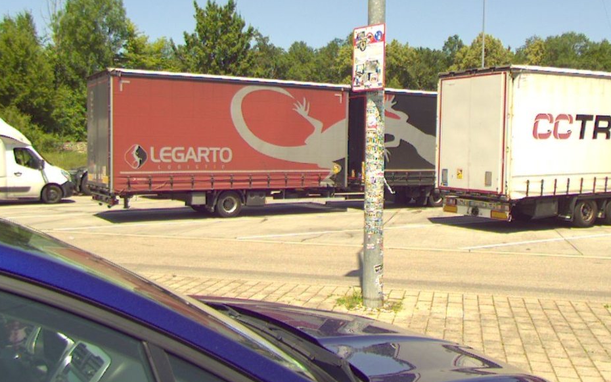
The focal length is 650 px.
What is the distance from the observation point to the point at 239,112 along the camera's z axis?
1910 centimetres

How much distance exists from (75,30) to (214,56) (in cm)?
901

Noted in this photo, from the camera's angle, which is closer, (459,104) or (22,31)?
(459,104)

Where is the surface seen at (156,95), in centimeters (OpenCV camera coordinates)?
(-415, -255, 1773)

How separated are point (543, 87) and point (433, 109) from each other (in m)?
2.91

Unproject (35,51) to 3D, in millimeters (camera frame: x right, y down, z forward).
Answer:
(-15404, -7606, 36322)

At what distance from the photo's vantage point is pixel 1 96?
36365mm

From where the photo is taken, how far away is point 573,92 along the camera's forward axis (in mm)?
17190

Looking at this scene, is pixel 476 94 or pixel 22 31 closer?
pixel 476 94

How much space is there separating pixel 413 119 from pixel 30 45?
89.4ft

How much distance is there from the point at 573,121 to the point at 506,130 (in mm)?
2442

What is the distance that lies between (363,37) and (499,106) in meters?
10.1

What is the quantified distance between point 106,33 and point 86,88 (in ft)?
78.0

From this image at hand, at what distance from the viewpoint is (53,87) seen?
3822 cm

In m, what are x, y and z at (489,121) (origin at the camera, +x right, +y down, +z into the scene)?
(4.58, -1.66, 16.26)

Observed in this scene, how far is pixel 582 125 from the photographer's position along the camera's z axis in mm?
17448

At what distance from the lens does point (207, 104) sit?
18.6 metres

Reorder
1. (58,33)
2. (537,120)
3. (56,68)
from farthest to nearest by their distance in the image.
(56,68), (58,33), (537,120)

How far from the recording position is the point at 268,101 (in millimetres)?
19549

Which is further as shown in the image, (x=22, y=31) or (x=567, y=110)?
(x=22, y=31)

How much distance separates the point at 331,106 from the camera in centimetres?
2084

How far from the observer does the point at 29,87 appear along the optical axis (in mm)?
36174

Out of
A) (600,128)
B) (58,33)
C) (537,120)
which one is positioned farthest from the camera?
(58,33)
